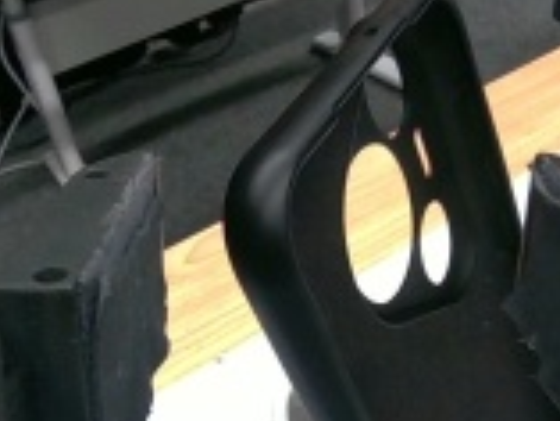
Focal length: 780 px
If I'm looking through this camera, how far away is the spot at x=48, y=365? 8.0 cm.
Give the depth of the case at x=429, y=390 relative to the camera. 14.5 cm.
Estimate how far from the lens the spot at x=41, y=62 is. 151.5 cm.
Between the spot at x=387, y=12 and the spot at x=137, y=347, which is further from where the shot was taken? The spot at x=387, y=12.
